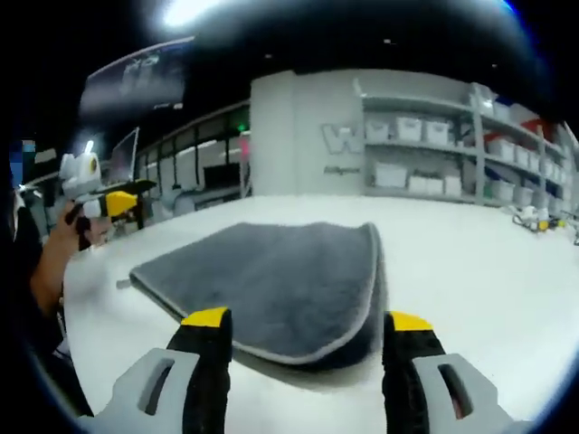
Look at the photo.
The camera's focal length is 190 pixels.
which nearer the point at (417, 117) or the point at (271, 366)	The point at (271, 366)
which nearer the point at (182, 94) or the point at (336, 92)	The point at (182, 94)
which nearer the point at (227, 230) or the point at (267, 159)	The point at (227, 230)
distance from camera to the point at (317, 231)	405 mm
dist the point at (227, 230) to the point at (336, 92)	2896 mm
